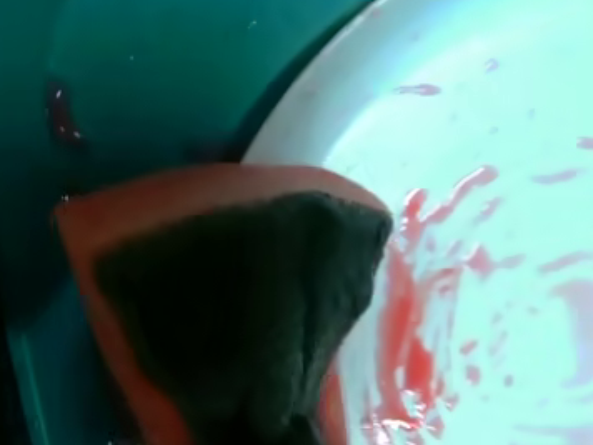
From the lens, the sponge located at 232,282 is about 86 millimeters away.
Between the sponge located at 232,282 and the point at 282,354, the distance is 14 millimeters.
In this image, the depth of the red sauce smears located at 417,297 is roughly 129 millimeters.
Seen from the camera, the point at 34,69 lies at a depth of 110 millimeters.
The camera is separated from the point at 70,345 by 121 millimeters.
From the point at 232,175 to the red sauce smears located at 417,297 it is 53 millimeters.
